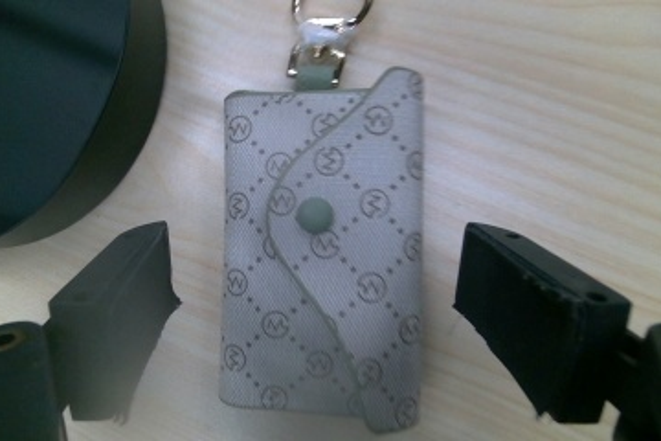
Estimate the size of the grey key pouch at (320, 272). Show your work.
True size ~ 9.8 cm
Edge pixels: (319, 411), (323, 92)
Size in the image = sqrt((323 - 319)**2 + (411 - 92)**2) = 319 px
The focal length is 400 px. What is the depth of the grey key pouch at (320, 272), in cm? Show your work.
Distance = focal length * true size / size in the image = 400 * 9.8 / 319 = 12.3 cm
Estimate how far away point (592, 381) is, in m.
0.066
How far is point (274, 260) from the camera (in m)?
0.121
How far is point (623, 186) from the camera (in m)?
0.129
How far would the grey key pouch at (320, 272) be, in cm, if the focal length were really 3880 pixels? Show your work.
Distance = focal length * true size / size in the image = 3880 * 9.8 / 319 = 119.2 cm
